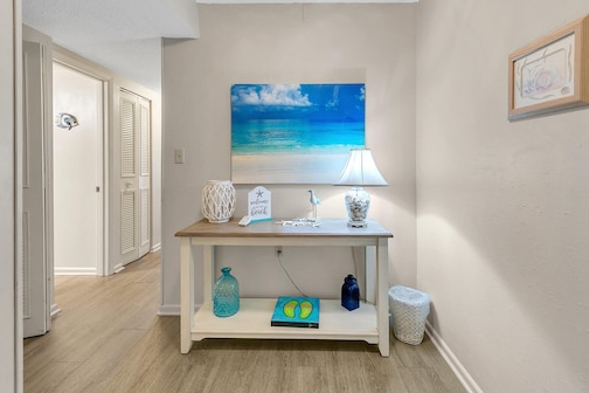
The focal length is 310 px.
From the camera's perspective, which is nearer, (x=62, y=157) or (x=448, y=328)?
(x=448, y=328)

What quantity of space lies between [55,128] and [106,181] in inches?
29.7

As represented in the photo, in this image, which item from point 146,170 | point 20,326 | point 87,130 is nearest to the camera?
point 20,326

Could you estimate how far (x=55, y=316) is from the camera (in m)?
2.43

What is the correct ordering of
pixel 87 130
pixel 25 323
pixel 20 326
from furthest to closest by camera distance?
pixel 87 130 → pixel 25 323 → pixel 20 326

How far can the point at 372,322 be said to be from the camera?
76.5 inches

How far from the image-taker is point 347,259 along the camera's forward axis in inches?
90.4

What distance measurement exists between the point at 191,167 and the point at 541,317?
84.8 inches

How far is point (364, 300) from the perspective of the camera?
7.45 ft

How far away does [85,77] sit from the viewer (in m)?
3.11

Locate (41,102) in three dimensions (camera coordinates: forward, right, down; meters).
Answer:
(2.14, -1.71, -0.64)

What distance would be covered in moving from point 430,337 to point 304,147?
150 cm

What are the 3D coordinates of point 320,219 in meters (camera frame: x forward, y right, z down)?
(2.26, 0.19, 0.16)

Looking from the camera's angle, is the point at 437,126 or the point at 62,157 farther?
the point at 62,157

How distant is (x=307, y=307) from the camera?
2059 millimetres

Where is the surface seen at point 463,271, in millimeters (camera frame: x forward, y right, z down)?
(1602, 873, 386)

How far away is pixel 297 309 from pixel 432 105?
5.15 feet

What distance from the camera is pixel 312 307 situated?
2.07 m

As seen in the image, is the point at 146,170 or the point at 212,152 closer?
the point at 212,152

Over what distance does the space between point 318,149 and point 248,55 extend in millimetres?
854

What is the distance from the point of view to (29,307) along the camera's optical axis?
214 centimetres

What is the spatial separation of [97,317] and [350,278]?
1898mm

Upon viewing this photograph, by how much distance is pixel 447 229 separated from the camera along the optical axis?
180 centimetres
